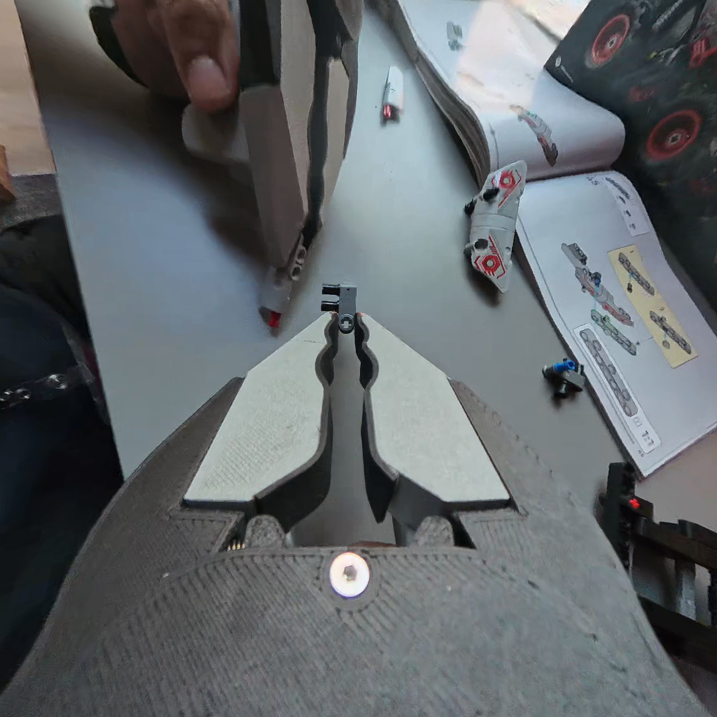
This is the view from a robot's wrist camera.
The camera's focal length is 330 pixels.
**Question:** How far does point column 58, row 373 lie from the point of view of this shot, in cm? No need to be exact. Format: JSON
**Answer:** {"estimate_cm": 21}

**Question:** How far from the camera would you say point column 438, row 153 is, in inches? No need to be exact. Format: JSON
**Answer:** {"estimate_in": 9}

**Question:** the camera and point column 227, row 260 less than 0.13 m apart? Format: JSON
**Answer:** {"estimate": false}

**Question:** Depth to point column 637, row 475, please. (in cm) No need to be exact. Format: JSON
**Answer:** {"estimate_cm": 19}

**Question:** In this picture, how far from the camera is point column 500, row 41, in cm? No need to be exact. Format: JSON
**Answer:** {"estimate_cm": 28}

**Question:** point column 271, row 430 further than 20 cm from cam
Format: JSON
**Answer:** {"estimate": false}

